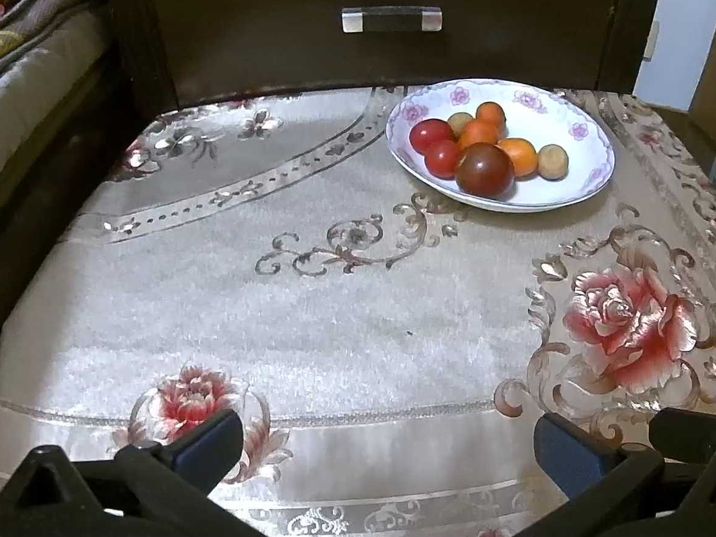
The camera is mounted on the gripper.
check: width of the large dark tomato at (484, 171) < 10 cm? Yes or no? yes
